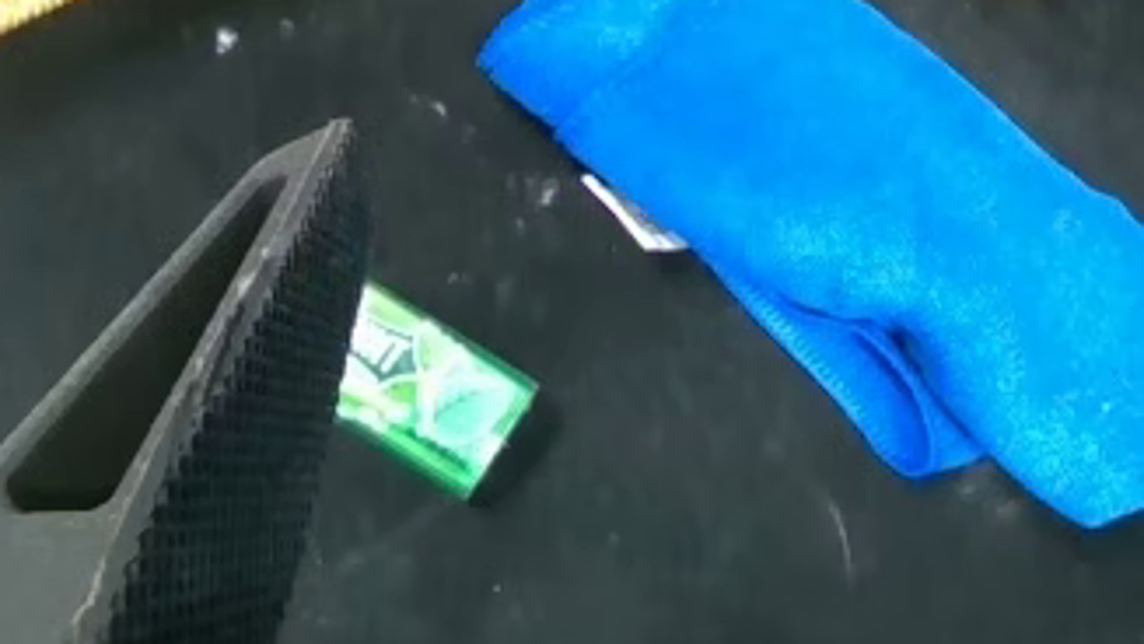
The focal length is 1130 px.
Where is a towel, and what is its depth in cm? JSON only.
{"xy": [876, 239], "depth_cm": 26.2}
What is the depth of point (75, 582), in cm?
6.8
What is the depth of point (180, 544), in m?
0.07
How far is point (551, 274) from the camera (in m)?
0.29
